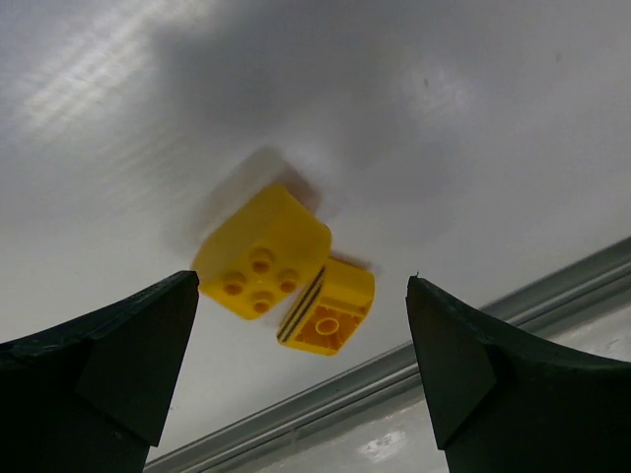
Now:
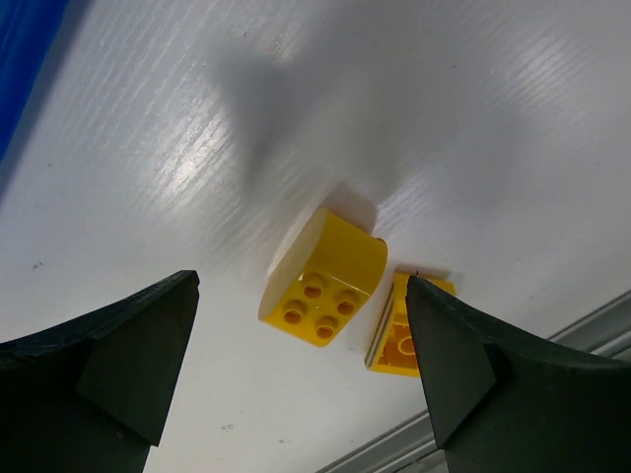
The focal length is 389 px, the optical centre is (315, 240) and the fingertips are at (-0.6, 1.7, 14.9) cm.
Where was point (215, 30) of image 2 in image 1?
out of view
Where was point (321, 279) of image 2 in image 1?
[270, 256]
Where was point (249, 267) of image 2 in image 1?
[180, 230]
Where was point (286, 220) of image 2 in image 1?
[232, 190]
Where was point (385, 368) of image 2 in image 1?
[299, 344]
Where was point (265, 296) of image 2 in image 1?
[198, 261]
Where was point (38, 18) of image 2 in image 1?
out of view
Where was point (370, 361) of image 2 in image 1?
[285, 336]
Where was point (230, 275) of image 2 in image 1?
[156, 235]
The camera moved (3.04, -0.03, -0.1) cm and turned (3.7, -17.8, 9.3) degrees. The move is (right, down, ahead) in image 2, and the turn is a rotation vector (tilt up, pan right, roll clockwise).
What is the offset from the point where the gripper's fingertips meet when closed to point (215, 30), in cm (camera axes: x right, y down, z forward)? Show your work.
Match in image 1: out of view, so can't triangulate
Depth ≈ 14.5 cm
Right of the camera = (x − centre x) × depth / focal length = (215 − 315) × 14.5 / 389 = -3.7 cm
Down from the camera = (y − centre y) × depth / focal length = (30 − 240) × 14.5 / 389 = -7.8 cm
From the fingertips = (right, down, depth) − fingertips = (-3.7, -7.8, 14.5) − (-0.6, 1.7, 14.9) = (-3.1, -9.5, -0.4) cm
Between the fingers? no
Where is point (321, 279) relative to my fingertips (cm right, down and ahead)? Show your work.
Match in image 1: (270, 256)
Lens distortion: small
Corrected for the turn = (270, 256) rotated by (-3.7, 17.8, -9.3) degrees = (397, 279)
Shift in x = 397 − 321 = 76 px
Pixels from centre = 397 − 315 = 82 px
Depth = (focal length × move right − pixels from centre × move ahead) / shift = (389 × 3.04 − 82 × (-0.1)) / 76 = (1182.56 − (-8.2)) / 76 = 1190.76 / 76 = 15.7 cm
Right of the camera = (x − centre x) × depth / focal length = (321 − 315) × 15.7 / 389 = 0.2 cm
Down from the camera = (y − centre y) × depth / focal length = (279 − 240) × 15.7 / 389 = 1.6 cm
From the fingertips = (right, down, depth) − fingertips = (0.2, 1.6, 15.7) − (-0.6, 1.7, 14.9) = (0.8, -0.1, 0.8) cm
Between the fingers? maybe
